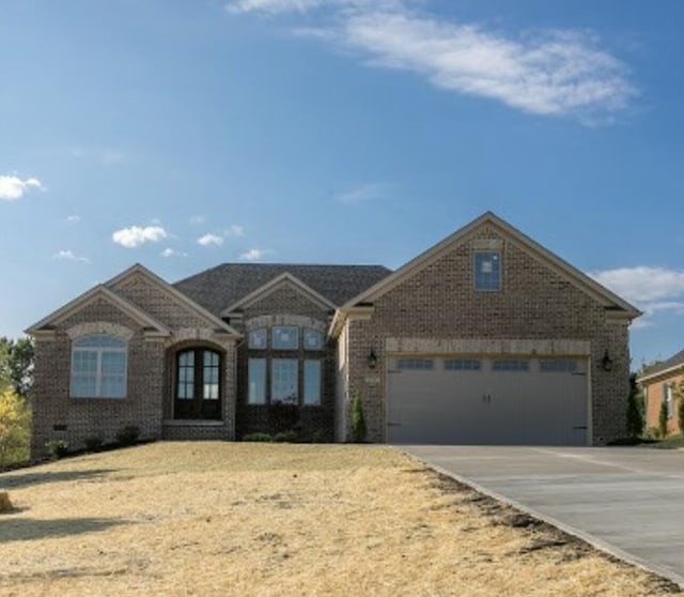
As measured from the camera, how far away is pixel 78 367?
3056cm

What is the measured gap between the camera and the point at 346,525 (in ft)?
34.2

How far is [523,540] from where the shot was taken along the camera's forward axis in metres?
8.63

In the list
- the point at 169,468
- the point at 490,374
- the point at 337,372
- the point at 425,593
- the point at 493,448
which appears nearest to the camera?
the point at 425,593

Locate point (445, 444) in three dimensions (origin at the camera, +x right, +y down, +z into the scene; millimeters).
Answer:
(2819, 3987, 26969)

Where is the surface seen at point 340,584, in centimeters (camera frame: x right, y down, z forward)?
(-1, 222, 766)

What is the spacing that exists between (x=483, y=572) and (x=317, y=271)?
105 ft

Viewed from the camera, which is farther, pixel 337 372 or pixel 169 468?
pixel 337 372

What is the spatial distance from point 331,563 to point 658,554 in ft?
8.83

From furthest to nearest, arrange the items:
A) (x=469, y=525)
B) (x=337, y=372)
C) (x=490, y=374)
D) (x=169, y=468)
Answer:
(x=337, y=372) > (x=490, y=374) > (x=169, y=468) > (x=469, y=525)

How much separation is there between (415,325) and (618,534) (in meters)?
19.3

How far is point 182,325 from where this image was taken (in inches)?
1252

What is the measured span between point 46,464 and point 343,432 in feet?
27.9

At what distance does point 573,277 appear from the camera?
2856 centimetres

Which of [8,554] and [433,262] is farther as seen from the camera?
[433,262]

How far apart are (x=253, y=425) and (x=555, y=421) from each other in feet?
35.8

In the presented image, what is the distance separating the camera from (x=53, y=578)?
8578 mm

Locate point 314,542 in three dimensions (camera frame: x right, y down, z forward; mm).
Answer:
(-262, 2351, 9500)

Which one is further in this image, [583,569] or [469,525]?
[469,525]

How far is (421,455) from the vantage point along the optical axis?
66.1ft

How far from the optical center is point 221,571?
27.7 ft

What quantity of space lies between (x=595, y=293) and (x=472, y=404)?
487cm

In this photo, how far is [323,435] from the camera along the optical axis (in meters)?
33.5
